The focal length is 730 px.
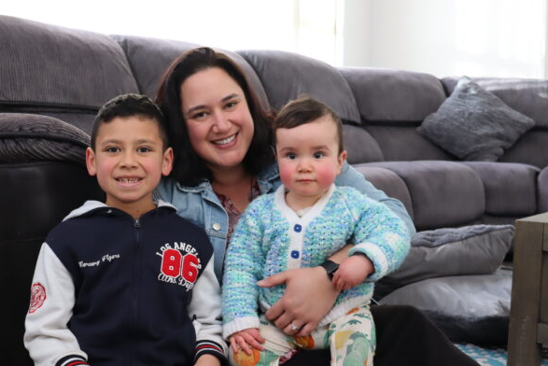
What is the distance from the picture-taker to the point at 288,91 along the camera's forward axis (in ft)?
10.7

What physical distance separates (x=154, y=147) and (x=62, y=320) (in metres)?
0.34

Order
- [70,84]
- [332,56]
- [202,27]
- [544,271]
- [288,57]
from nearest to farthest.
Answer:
[544,271] → [70,84] → [288,57] → [202,27] → [332,56]

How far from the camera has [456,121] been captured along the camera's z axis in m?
4.02

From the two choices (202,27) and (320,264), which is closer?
(320,264)

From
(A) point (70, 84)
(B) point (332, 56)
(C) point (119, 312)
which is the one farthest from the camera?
(B) point (332, 56)

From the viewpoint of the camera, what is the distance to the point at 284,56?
3.42m

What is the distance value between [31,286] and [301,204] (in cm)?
53

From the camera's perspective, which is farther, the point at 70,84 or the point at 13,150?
the point at 70,84

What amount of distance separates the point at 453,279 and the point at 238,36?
106 inches

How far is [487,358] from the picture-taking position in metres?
1.91

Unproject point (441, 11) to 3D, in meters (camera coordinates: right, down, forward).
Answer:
(1.24, -1.28, 5.68)

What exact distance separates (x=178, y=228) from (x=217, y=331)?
0.20 metres

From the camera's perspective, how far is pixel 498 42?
18.0 feet

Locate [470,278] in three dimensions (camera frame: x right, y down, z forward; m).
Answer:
(0.56, 0.28, 2.15)

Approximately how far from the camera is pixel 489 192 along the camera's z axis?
3.60 m

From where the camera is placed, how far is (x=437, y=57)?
5.69 metres

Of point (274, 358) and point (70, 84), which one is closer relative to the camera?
point (274, 358)

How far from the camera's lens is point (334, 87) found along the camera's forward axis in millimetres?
3634

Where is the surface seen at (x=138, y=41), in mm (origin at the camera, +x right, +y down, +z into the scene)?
(-480, -502, 2564)

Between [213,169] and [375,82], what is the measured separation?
2615 mm

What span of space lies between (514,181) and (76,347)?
2915 mm

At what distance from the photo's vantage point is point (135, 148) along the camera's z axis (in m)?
1.26
